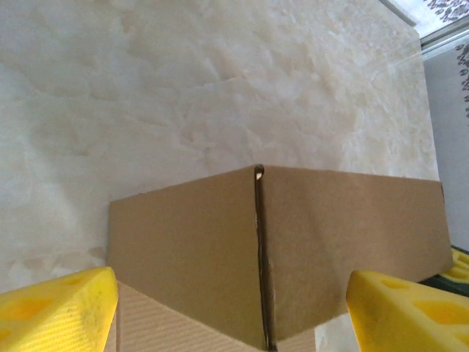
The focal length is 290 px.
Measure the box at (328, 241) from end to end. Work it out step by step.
Actual span ≈ 17.8 cm
Edges: (132, 290), (444, 213)
Apparent span = sqrt((444 - 132)^2 + (290 - 213)^2) = 321 px
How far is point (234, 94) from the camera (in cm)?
28.7
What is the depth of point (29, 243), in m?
0.17
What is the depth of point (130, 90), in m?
0.23
